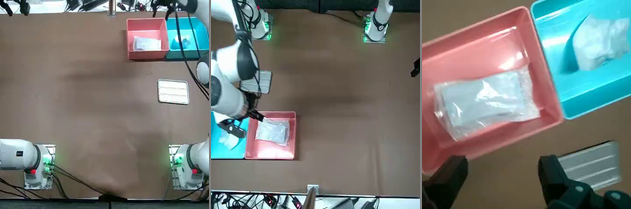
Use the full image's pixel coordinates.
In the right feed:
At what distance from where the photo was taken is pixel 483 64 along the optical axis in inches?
16.12

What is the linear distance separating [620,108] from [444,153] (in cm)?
49.4

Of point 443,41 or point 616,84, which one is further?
point 616,84

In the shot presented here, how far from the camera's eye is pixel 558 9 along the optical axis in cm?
41.1

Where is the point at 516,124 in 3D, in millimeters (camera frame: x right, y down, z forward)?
(-27, 51, 424)

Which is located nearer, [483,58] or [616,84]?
[483,58]

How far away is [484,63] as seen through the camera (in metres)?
0.41

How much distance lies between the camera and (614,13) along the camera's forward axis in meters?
0.44

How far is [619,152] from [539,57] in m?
0.40

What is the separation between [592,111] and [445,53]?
416 mm

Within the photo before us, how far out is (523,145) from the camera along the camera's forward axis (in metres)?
0.47

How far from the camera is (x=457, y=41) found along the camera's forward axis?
0.35m

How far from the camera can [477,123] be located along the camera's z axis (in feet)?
1.31

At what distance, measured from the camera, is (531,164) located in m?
0.49

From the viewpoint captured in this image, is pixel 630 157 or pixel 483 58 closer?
pixel 483 58

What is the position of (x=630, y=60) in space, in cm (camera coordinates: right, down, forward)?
(28.0, -11.9, 47.3)

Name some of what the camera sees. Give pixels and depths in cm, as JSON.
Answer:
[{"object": "blue box", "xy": [549, 53], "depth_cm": 43.3}, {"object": "pink box", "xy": [461, 41], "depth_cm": 35.9}]

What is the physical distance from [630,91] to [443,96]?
1.384 ft
